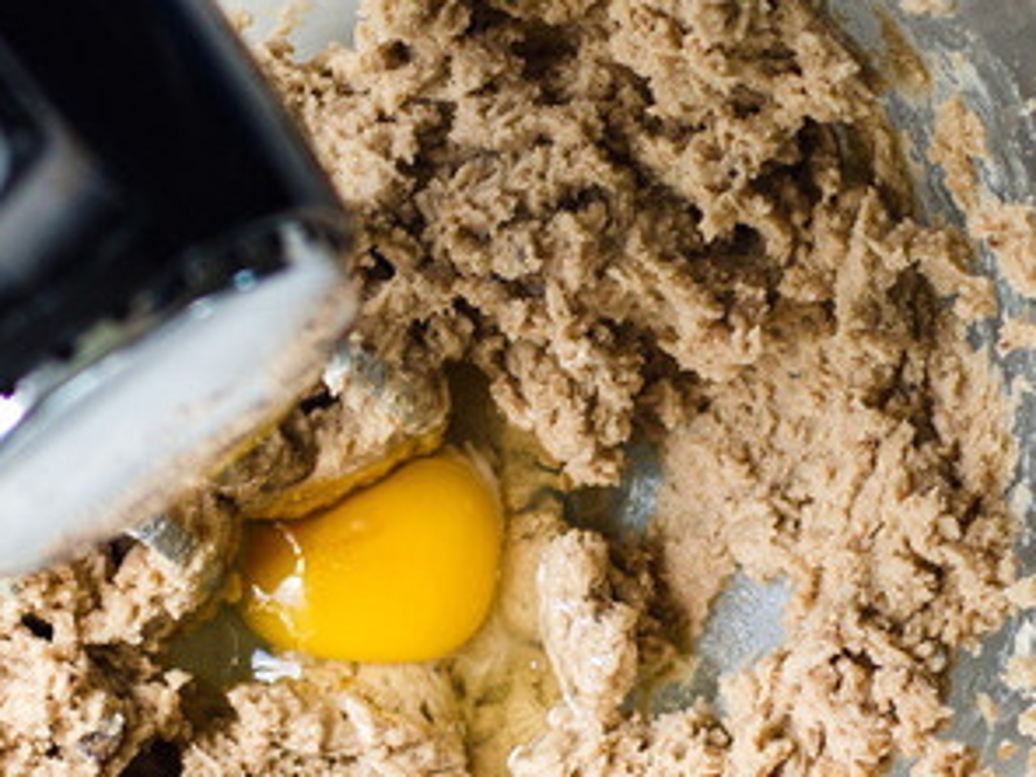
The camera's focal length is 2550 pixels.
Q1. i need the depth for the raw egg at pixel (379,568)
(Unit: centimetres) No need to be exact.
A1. 40

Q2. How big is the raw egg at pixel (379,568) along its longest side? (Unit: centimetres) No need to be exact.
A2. 4

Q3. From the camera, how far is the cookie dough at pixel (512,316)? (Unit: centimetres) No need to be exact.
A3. 38

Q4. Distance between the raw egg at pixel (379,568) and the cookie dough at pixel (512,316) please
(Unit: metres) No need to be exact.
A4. 0.05

